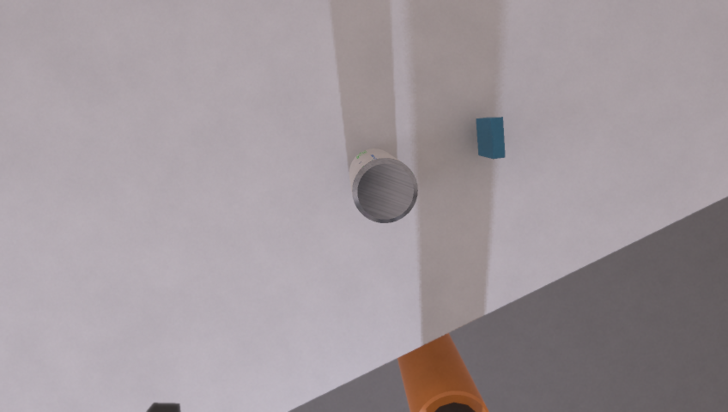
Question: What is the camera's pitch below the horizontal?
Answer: ~79°

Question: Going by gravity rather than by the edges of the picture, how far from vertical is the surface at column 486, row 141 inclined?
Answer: ~0°

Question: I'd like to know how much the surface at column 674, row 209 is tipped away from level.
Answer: ~0°

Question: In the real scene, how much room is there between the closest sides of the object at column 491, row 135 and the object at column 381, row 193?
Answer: ~9cm

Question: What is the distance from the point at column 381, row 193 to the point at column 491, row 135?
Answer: ~15cm

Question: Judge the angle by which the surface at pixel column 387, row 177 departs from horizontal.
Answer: ~0°

